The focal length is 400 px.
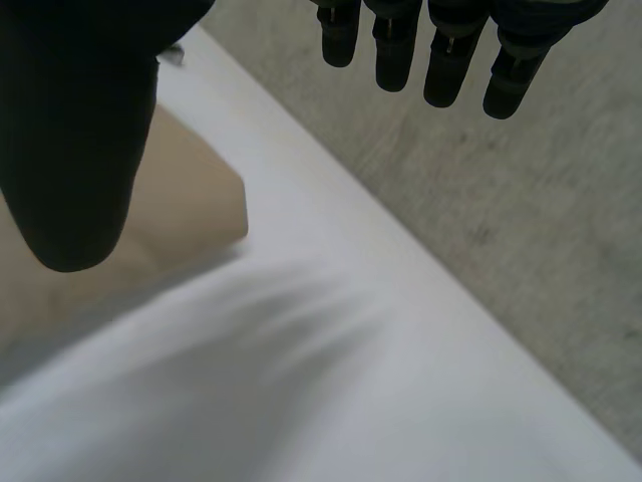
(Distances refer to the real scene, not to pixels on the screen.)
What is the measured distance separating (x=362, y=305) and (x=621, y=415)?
1.257 ft

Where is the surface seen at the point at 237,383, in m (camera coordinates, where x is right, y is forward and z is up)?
(-0.044, 0.218, -0.080)

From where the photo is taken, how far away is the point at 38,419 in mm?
154

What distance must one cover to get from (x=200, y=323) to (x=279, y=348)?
0.054m

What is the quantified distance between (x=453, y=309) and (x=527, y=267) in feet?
0.417

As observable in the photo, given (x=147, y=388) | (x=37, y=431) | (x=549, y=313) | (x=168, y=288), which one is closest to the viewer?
(x=37, y=431)

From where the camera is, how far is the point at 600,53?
0.455 metres

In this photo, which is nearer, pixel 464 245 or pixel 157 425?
pixel 157 425

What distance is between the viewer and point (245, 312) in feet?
0.856

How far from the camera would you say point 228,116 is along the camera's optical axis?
0.508 meters

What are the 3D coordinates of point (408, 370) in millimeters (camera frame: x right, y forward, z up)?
(75, 323, -108)

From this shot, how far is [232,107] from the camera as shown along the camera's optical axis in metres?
0.544

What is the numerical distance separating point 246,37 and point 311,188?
42.6 cm

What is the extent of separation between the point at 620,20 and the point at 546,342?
1.285 feet

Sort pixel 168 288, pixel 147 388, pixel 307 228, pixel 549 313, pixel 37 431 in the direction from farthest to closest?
pixel 549 313 > pixel 307 228 > pixel 168 288 > pixel 147 388 > pixel 37 431

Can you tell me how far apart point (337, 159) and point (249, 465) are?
1.748ft

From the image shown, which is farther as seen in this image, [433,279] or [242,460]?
[433,279]

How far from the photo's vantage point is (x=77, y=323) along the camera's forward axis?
19.0 cm

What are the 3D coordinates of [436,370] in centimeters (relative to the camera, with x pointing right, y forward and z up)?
(10.6, 34.9, -11.7)

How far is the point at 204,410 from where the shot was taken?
0.640 ft

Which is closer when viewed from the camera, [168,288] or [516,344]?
[168,288]

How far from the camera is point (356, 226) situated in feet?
1.603

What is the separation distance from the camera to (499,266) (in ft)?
1.764
